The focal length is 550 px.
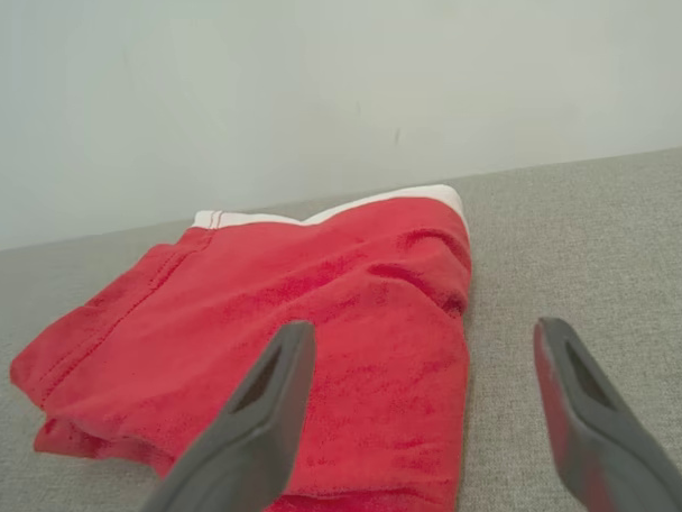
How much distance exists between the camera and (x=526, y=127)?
0.565 m

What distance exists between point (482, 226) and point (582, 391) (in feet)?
0.861

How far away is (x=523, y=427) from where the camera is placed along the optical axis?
192 mm

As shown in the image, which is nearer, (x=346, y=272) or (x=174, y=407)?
(x=174, y=407)

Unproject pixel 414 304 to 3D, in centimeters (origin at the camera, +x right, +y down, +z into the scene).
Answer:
(2.8, 1.9, 21.0)

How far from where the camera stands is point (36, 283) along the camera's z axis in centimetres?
45.3

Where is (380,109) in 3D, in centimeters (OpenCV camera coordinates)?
(4.4, -15.4, 60.0)

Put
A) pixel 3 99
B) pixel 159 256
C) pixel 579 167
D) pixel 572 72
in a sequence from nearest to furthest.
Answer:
1. pixel 159 256
2. pixel 579 167
3. pixel 572 72
4. pixel 3 99

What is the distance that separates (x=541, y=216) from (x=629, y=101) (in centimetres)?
28.7

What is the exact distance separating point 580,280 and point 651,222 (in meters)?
0.069

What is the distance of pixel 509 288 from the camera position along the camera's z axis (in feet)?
0.878

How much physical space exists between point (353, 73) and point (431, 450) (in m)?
0.485

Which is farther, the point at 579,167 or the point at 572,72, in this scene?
the point at 572,72

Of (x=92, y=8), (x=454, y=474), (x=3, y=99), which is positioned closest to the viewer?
(x=454, y=474)

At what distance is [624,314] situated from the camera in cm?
22.6

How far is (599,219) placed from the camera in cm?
30.6

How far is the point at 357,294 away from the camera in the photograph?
21.4 cm

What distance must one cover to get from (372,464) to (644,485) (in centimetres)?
12.0

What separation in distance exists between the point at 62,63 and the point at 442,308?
0.607 meters

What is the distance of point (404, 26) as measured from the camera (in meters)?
0.558

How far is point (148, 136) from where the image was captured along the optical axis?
2.250 ft

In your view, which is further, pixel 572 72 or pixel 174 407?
pixel 572 72

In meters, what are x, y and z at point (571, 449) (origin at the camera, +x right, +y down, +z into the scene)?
(0.036, 0.030, 0.079)
